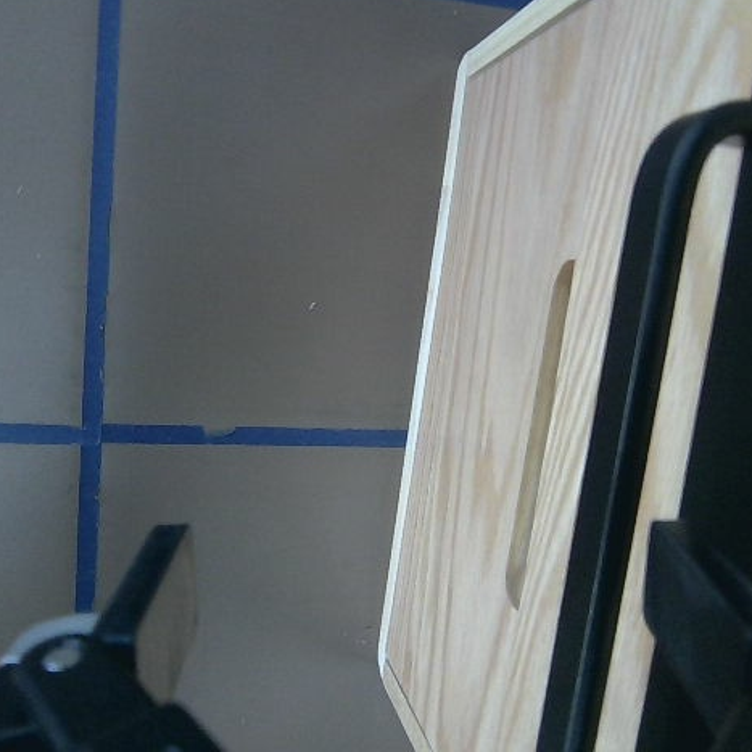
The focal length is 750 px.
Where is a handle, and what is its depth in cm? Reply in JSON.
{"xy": [738, 300], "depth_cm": 15.4}
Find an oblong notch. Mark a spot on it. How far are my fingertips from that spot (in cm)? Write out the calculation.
Where the fingertips would meet: pixel (418, 546), depth ~ 15.9 cm
Oblong notch: pixel (541, 430), depth ~ 25.8 cm
Forward = object depth - fingertip depth = 25.8 - 15.9 = 9.9 cm
Right of the fingertips ~ 4.9 cm
Down from the fingertips ~ -1.5 cm
Distance = sqrt(forward**2 + right**2 + down**2) = sqrt(9.9**2 + 4.9**2 + (-1.5)**2) = 11.1 cm
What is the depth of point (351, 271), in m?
0.392
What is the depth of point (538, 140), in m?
0.285
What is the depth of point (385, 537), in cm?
41.7
